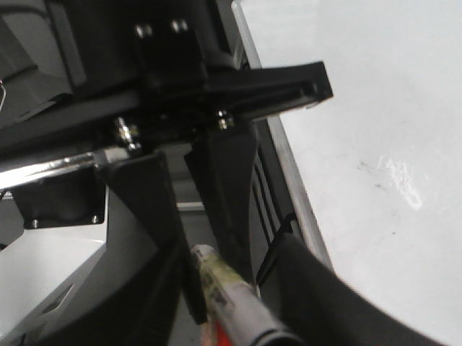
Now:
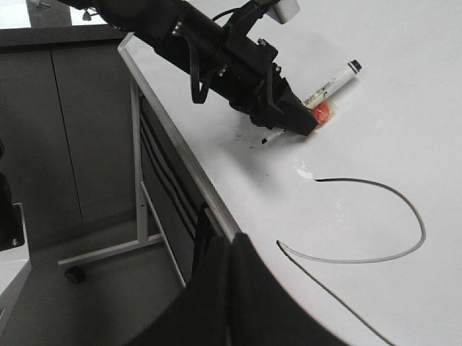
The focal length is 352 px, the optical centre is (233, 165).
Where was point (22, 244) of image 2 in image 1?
[101, 222]
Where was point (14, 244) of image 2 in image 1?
[94, 222]
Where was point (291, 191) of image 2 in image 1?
[426, 268]
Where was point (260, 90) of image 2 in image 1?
moved
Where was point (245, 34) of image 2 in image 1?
moved
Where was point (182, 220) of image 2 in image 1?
[260, 217]
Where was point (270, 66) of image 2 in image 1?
moved
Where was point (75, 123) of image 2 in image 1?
hidden
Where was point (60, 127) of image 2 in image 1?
hidden
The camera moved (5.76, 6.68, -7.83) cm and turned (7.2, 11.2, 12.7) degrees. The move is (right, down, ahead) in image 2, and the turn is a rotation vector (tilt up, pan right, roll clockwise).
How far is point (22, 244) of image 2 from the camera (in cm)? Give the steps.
Match in image 1: (101, 222)
Lens distortion: small
Without the rotation = (101, 222) rotated by (-7.2, -11.2, -12.7) degrees = (33, 317)
Parallax in y = 317 - 244 = 73 px
Pixels from centre = 317 - 165 = 152 px
Depth = (focal length × move down - pixels from centre × move ahead) / parallax = (352 × 6.68 - 152 × (-7.83)) / 73 = (2351.36 - (-1190.16)) / 73 = 3541.52 / 73 = 48.5 cm
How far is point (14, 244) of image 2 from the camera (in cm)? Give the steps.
Match in image 1: (94, 222)
Lens distortion: small
Without the rotation = (94, 222) rotated by (-7.2, -11.2, -12.7) degrees = (24, 319)
Parallax in y = 319 - 244 = 75 px
Pixels from centre = 319 - 165 = 154 px
Depth = (focal length × move down - pixels from centre × move ahead) / parallax = (352 × 6.68 - 154 × (-7.83)) / 75 = (2351.36 - (-1205.82)) / 75 = 3557.18 / 75 = 47.4 cm
